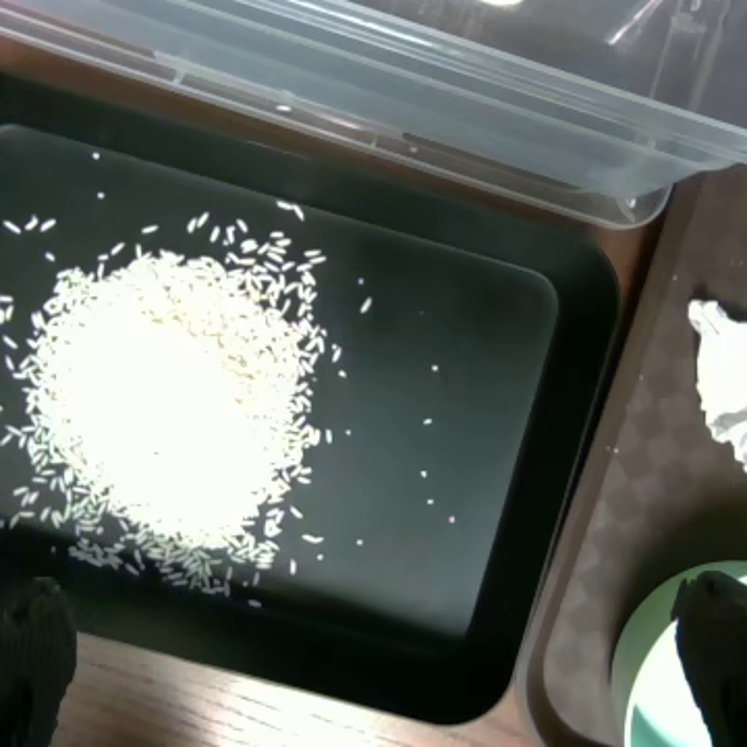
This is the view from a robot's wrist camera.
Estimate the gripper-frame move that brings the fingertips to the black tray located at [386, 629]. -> Right 0.3 in, down 5.8 in, forward 5.3 in
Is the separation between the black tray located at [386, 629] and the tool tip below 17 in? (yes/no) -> Yes
